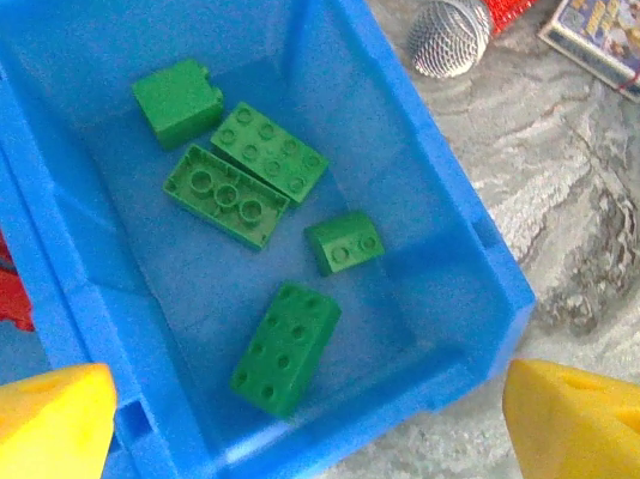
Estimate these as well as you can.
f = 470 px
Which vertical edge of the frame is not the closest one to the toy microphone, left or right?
left
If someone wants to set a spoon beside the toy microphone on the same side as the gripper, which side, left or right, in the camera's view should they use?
left
